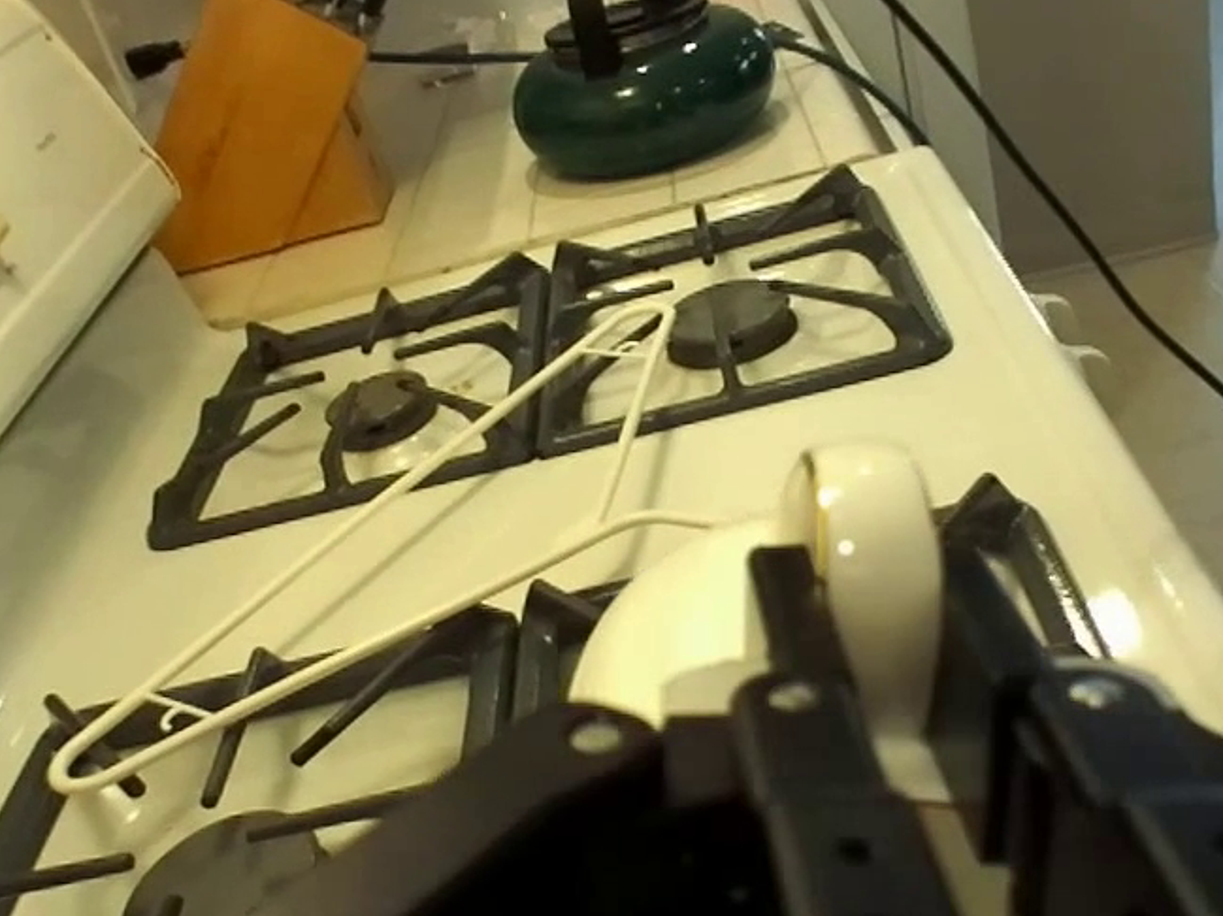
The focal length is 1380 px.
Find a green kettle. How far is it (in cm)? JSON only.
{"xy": [647, 93], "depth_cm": 118.4}
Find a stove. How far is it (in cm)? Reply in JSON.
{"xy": [995, 402], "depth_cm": 70.7}
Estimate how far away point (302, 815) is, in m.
0.531
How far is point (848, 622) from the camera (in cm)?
15.4
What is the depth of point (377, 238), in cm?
126.3
